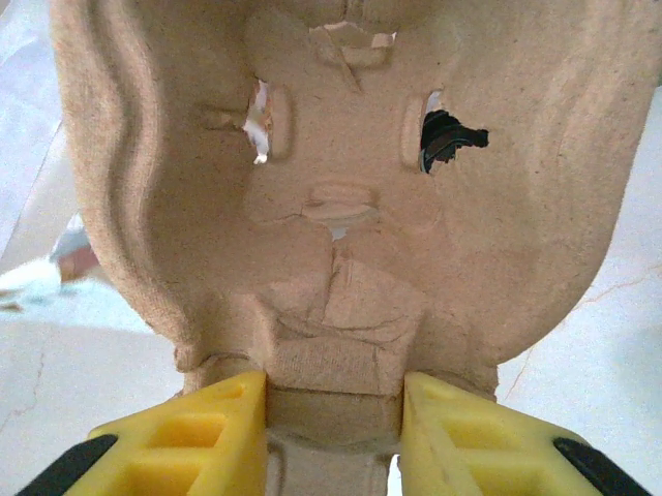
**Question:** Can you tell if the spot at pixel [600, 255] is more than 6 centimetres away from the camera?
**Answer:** Yes.

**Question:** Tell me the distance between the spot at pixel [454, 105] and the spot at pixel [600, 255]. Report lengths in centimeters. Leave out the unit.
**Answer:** 5.0

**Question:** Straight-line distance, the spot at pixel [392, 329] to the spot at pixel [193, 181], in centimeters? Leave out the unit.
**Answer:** 5.7

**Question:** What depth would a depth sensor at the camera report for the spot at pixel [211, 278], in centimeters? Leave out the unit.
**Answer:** 9.5

